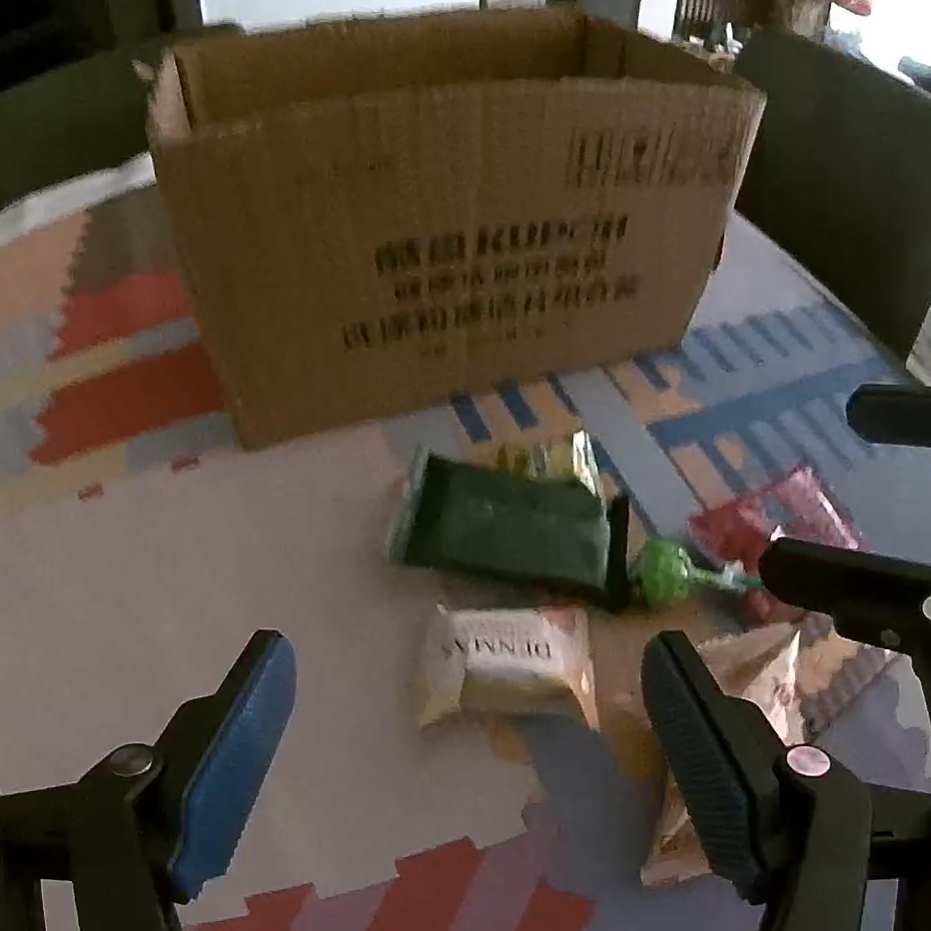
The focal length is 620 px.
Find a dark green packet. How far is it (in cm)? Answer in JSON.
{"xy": [472, 520], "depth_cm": 22.2}
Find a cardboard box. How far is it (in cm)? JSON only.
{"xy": [423, 210], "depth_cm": 19.5}
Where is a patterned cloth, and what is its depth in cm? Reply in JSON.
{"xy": [17, 539], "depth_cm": 23.2}
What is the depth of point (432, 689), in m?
0.188
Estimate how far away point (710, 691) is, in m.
0.090
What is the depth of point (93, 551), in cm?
23.1
